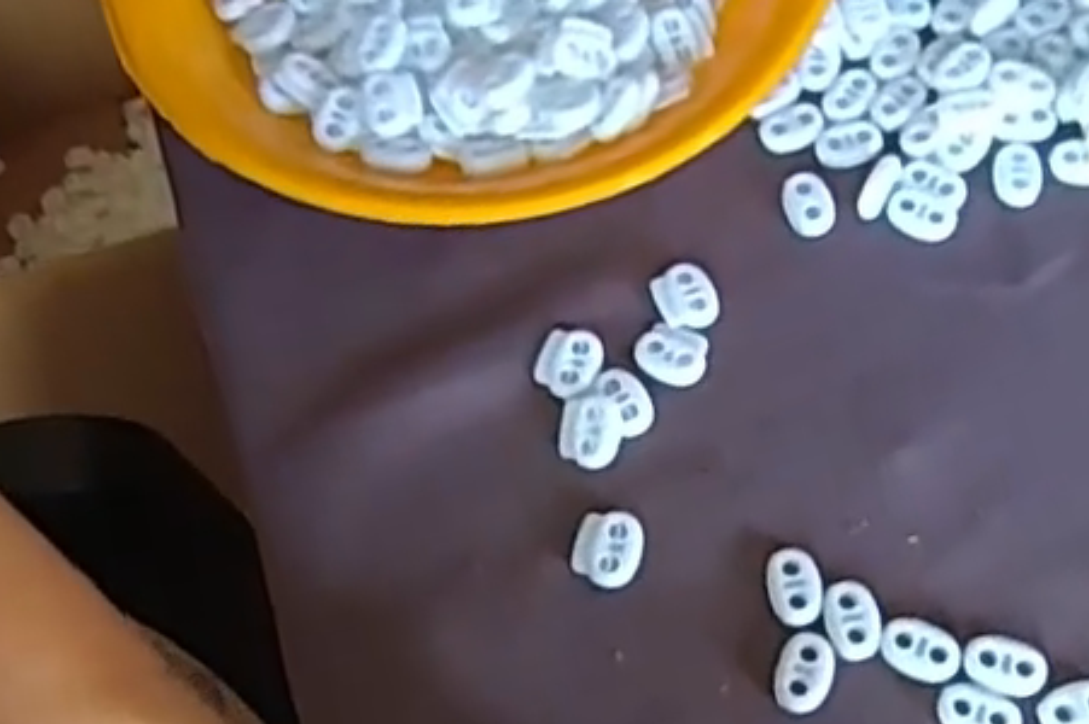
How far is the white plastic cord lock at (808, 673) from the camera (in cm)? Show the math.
Opposite edges: (803, 631), (803, 715)
Real span ≈ 2.4 cm
Span in the image = 715 - 631 = 84 px
Focal length ≈ 1370 px
Distance = focal length · real span / span in the image = 1370 · 2.4 / 84 = 39.1 cm
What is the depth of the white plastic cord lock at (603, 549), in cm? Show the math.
Opposite edges: (607, 511), (607, 590)
Real span ≈ 2.3 cm
Span in the image = 590 - 511 = 79 px
Distance = focal length · real span / span in the image = 1370 · 2.3 / 79 = 39.9 cm
